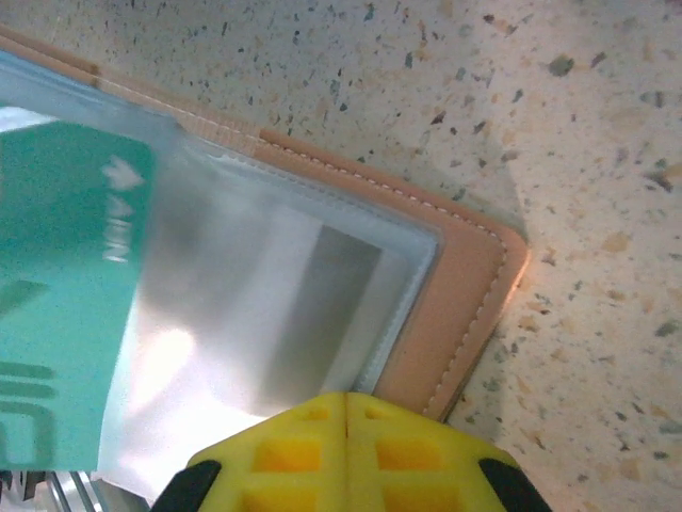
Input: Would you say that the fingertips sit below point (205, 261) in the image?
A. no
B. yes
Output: B
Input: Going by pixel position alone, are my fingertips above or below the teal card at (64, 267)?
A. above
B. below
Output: B
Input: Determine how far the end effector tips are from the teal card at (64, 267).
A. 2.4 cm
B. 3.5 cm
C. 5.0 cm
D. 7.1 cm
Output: D
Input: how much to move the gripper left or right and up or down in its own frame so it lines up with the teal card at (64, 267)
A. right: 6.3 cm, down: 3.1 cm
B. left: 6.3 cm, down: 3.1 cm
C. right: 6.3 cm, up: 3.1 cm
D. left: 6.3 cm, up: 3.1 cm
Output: D
